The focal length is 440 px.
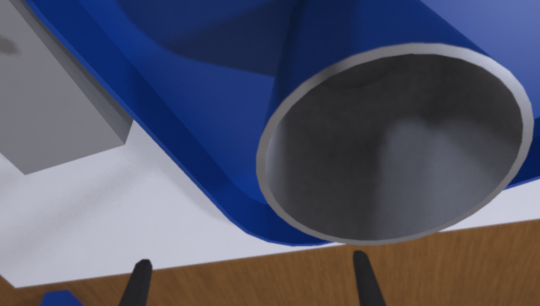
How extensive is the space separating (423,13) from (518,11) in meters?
0.09

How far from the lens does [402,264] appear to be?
196.3cm

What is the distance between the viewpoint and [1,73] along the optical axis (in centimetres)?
18.4

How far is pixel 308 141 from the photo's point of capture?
0.614 ft

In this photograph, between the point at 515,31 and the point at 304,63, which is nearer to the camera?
the point at 304,63

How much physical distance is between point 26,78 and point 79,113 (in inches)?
0.97

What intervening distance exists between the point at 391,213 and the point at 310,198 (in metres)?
0.03

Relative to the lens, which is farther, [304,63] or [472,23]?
[472,23]

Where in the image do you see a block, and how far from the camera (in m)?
(27, 82), 0.187 m

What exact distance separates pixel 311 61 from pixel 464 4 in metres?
0.11

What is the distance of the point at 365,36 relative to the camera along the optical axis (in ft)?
0.39

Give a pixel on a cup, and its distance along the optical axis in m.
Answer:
[385, 117], 0.201 m

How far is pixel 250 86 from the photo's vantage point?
22.2cm

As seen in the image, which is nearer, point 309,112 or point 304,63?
point 304,63

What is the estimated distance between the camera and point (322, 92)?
0.21 meters

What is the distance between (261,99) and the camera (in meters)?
0.23

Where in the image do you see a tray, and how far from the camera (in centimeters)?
[231, 40], 20.5 centimeters

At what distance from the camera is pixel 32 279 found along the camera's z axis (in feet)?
1.13

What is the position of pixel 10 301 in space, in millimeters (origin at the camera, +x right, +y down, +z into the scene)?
(-1241, 708, 2117)

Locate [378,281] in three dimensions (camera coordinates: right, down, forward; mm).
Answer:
(519, 610, 2057)
